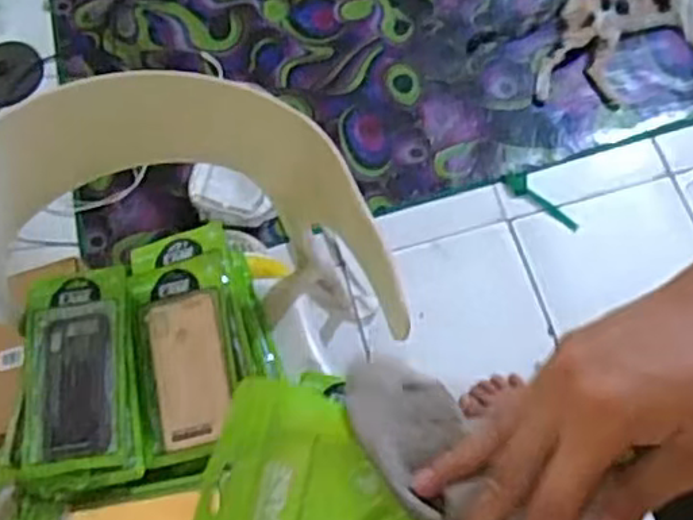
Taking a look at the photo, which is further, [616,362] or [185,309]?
[185,309]

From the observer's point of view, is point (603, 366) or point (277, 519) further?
point (277, 519)

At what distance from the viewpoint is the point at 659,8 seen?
5.099ft

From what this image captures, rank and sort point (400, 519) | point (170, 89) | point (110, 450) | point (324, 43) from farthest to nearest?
point (324, 43) > point (110, 450) > point (170, 89) > point (400, 519)

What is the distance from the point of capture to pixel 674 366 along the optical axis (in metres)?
0.318

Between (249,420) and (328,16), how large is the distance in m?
1.324

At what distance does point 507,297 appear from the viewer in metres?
1.427

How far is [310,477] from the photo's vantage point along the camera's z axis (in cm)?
41.1

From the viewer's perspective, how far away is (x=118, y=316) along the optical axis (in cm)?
90.8

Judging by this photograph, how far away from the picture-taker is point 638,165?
148.4 centimetres

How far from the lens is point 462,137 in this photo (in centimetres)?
153.3

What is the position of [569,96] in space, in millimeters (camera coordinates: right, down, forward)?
(411, -303, 1542)

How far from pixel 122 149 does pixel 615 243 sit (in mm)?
925

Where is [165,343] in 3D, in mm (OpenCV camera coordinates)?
(-195, 88, 915)

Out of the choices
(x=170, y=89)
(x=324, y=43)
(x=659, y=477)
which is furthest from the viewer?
(x=324, y=43)

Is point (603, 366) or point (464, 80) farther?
point (464, 80)

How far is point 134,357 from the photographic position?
90.9cm

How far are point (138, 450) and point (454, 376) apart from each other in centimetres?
63.0

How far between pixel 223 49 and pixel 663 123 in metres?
0.856

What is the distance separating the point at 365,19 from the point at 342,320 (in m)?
0.615

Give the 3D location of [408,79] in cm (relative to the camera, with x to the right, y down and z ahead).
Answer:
(11.8, -34.6, 158.3)

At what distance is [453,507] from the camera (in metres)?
0.372

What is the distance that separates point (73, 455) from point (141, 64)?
97.1cm
